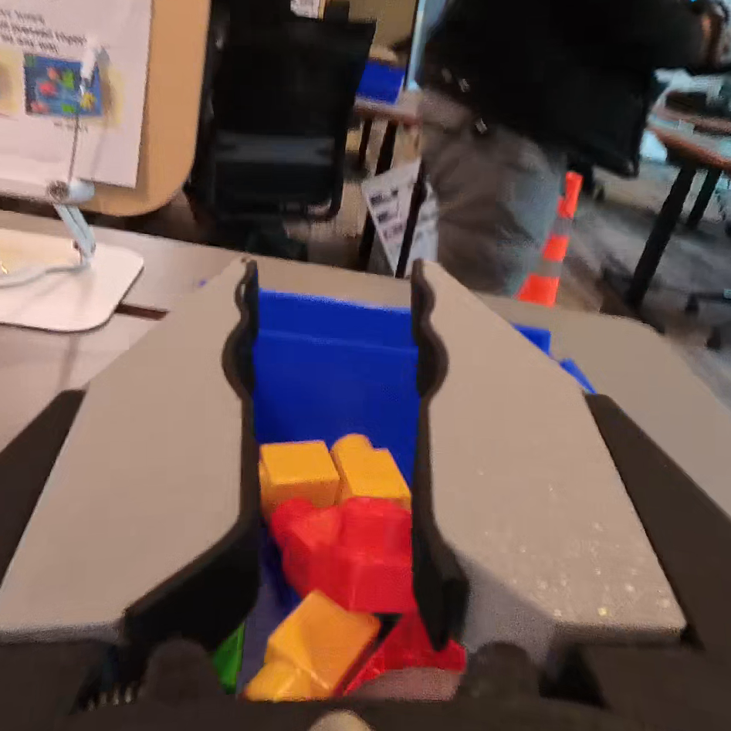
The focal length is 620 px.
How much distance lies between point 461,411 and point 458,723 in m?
0.044

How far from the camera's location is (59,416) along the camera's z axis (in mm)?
87

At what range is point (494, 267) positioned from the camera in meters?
1.110

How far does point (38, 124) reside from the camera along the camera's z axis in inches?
14.68

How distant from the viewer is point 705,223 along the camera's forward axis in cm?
470.5

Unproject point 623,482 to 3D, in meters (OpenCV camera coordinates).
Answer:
(0.032, 0.014, 0.081)

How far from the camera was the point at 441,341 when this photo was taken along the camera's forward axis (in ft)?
0.346

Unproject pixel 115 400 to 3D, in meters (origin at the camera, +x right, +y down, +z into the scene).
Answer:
(-0.037, 0.005, 0.090)

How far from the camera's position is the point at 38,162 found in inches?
14.93

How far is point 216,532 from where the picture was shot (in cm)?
7.3

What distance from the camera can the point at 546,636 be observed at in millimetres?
66

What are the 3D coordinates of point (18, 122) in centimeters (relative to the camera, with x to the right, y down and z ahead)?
(-22.0, -15.5, 37.1)

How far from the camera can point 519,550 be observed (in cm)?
7.3
